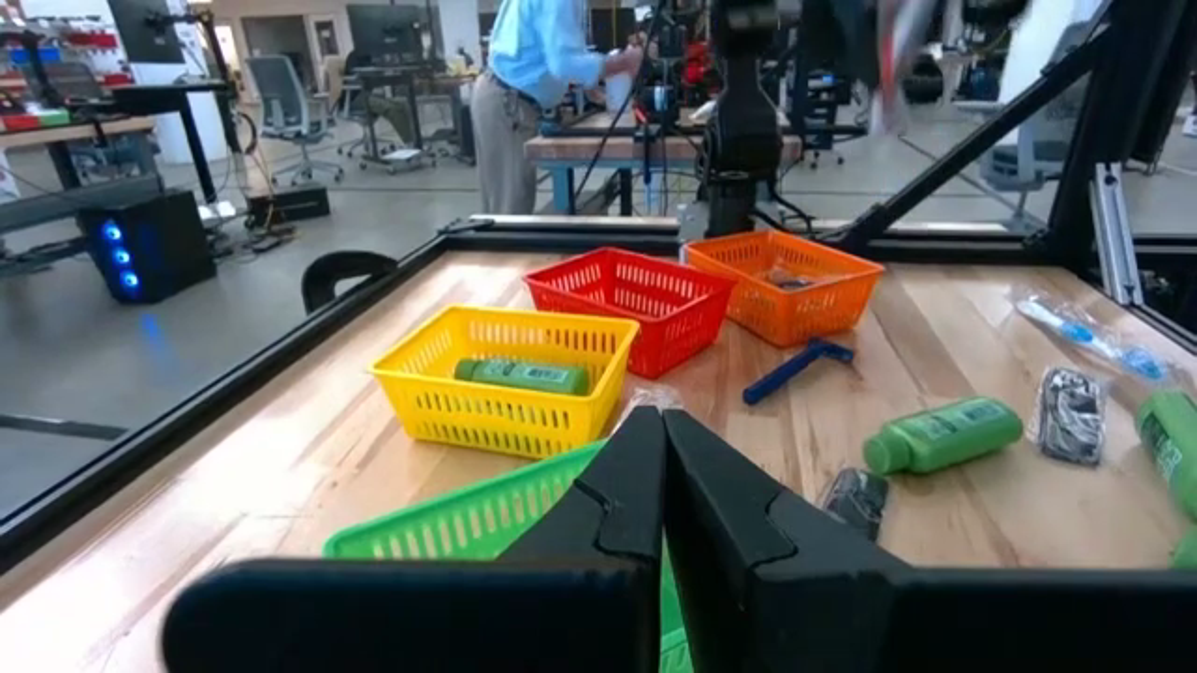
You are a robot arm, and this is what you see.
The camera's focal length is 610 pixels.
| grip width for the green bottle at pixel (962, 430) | 3 cm |
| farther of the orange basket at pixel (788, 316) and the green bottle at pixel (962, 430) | The orange basket |
